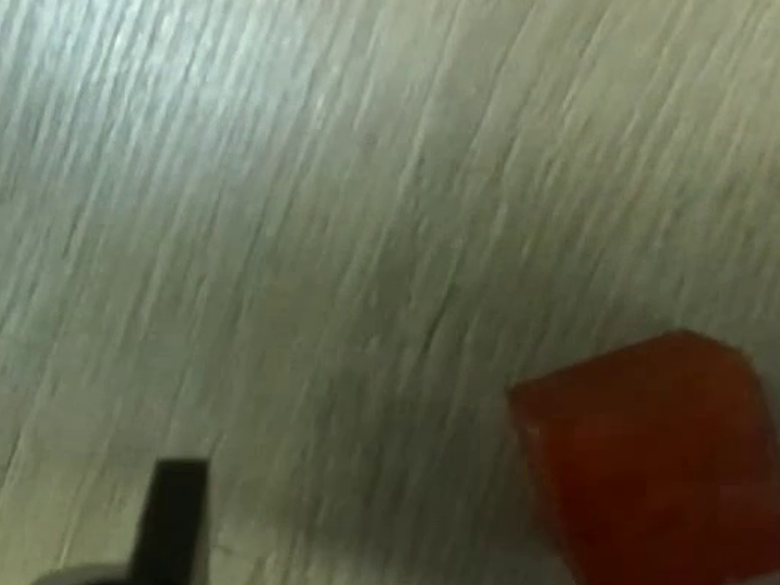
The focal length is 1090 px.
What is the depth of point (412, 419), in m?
0.226
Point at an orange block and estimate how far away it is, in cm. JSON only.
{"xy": [645, 426], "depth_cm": 18.7}
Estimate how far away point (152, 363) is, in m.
0.228
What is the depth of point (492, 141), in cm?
21.6
